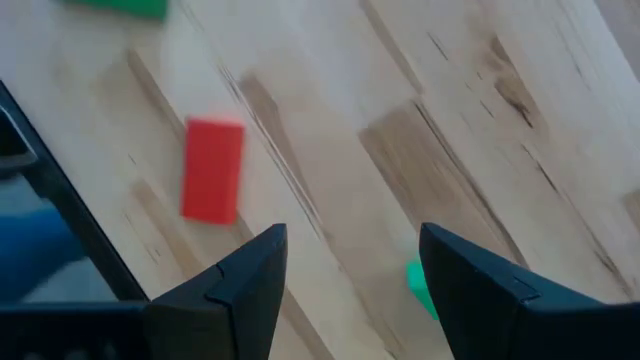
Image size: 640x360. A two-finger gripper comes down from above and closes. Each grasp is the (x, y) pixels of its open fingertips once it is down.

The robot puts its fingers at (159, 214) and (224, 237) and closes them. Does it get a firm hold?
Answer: No

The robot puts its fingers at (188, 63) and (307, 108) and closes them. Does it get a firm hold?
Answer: No

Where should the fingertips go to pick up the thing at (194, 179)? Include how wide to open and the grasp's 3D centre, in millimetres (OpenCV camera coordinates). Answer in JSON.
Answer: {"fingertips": [[179, 163], [260, 178]], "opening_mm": 53, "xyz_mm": [-66, -6, 198]}

